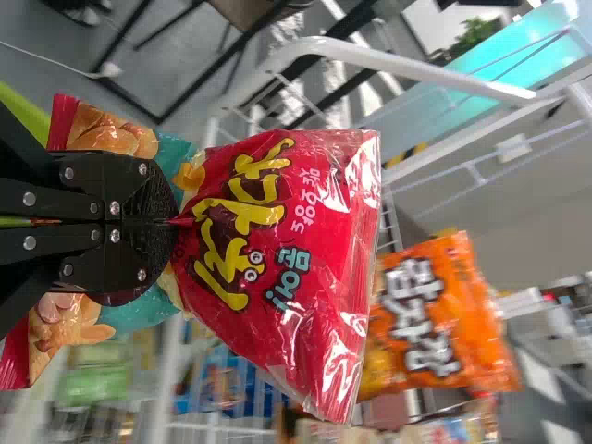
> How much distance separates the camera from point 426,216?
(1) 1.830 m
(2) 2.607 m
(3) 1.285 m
1
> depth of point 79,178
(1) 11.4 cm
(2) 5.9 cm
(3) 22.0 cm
1
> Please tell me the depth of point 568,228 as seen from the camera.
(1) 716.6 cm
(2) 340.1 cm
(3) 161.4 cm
3
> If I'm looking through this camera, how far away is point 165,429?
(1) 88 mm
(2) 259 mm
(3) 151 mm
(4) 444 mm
2
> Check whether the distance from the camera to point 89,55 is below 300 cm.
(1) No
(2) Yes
2
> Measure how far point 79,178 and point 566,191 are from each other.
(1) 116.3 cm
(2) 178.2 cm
2
